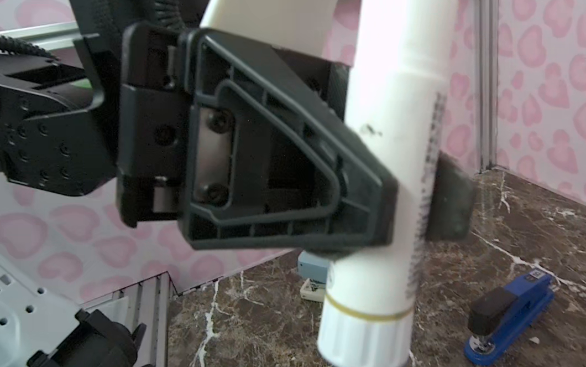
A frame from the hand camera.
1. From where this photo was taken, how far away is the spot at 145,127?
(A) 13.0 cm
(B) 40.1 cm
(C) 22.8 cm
(A)
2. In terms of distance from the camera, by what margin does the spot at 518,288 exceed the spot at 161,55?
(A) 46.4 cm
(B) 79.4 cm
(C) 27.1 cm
(C)
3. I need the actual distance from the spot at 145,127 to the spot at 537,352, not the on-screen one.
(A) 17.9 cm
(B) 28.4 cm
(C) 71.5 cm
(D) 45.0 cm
(D)
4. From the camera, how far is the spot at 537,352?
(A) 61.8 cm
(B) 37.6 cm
(B)
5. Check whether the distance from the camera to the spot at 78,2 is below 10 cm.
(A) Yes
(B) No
(B)
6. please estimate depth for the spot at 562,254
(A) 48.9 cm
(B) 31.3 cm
(A)
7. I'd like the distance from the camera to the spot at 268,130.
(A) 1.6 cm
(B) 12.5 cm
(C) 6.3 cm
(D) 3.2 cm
(B)
